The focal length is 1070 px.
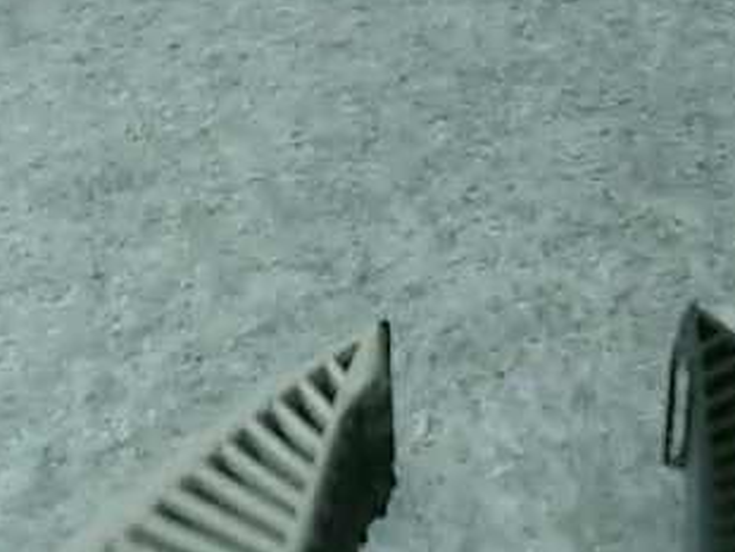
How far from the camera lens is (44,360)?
0.999 feet

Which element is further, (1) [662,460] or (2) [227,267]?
(2) [227,267]

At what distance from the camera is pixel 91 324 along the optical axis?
0.308m

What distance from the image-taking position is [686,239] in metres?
0.262

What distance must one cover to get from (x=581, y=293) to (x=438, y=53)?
0.361 ft

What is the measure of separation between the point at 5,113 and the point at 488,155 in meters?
0.180

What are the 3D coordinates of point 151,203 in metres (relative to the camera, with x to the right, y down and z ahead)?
(-0.064, -0.022, 0.332)

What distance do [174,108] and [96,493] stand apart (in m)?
0.137

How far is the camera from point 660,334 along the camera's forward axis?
248 millimetres

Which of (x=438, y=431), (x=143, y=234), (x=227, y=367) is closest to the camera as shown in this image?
(x=438, y=431)

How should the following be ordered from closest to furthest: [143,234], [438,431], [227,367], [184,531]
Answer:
[184,531] → [438,431] → [227,367] → [143,234]

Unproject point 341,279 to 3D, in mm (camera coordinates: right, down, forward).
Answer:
(-7, 1, 289)

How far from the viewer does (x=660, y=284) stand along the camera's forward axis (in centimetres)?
25.7

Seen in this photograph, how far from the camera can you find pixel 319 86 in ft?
1.128

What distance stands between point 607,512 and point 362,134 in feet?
0.469

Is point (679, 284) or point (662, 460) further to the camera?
point (679, 284)

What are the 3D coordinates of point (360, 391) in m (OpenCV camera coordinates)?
(-0.001, 0.012, 0.114)

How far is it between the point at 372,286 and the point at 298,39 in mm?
117

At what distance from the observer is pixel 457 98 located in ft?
1.050

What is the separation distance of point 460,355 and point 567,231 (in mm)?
44

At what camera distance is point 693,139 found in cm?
28.2

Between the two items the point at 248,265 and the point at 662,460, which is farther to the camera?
the point at 248,265

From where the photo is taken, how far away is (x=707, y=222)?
0.865ft
